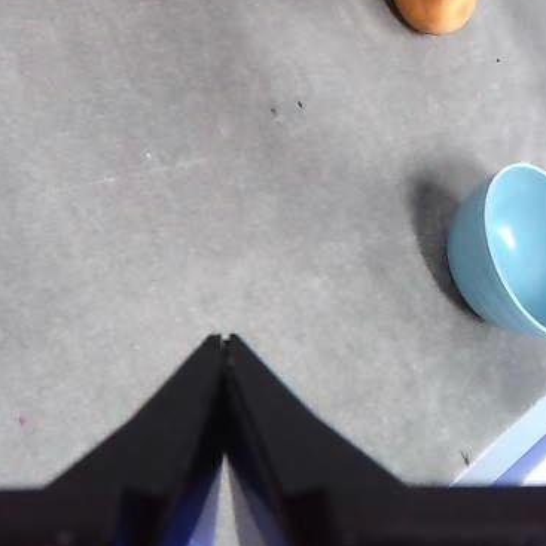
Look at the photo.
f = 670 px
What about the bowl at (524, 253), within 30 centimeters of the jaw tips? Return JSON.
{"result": false}

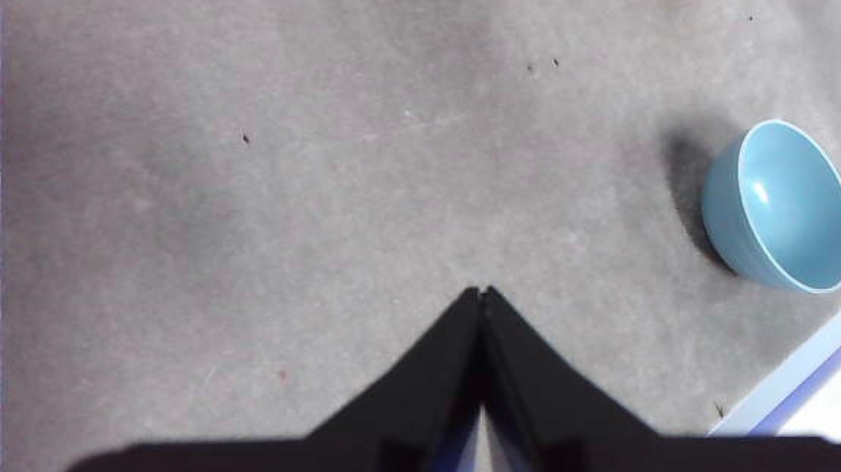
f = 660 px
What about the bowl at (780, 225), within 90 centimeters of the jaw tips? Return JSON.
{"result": true}

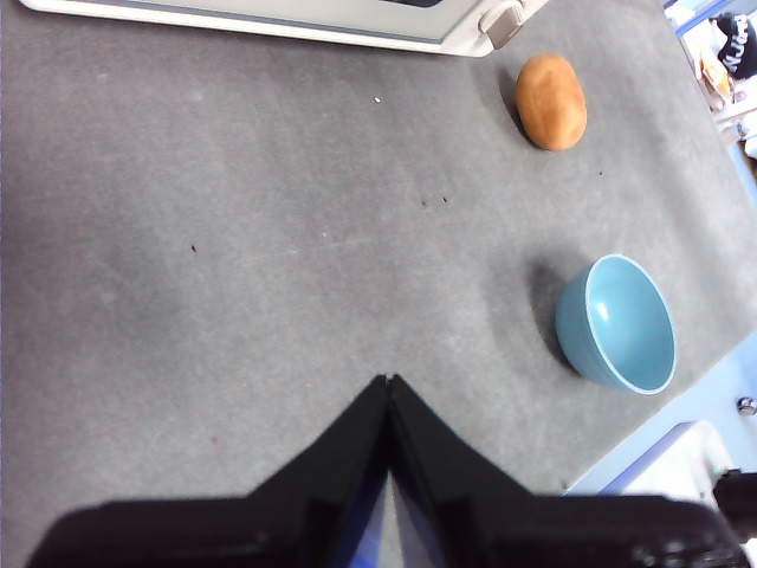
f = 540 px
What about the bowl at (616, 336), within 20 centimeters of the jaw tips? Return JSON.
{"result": false}

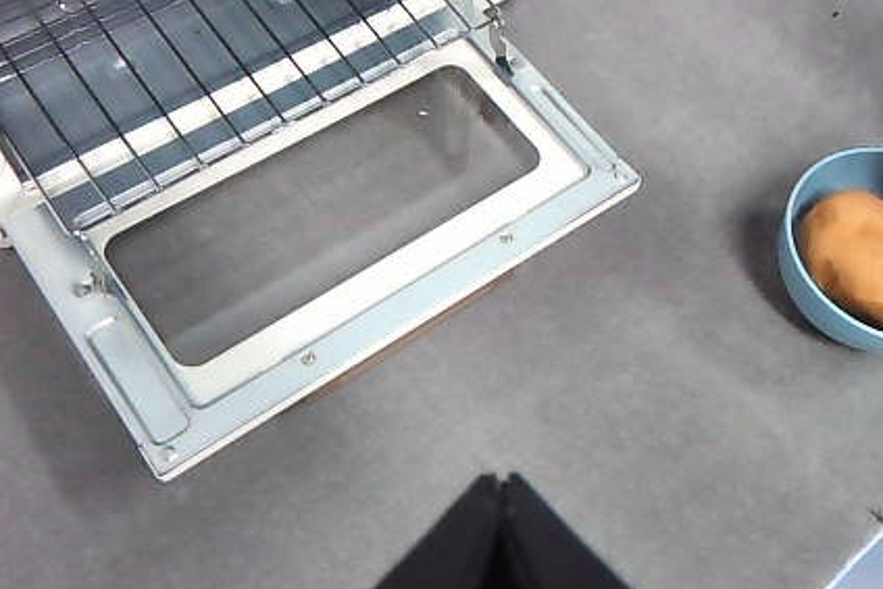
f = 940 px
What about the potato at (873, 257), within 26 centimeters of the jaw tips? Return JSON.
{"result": false}

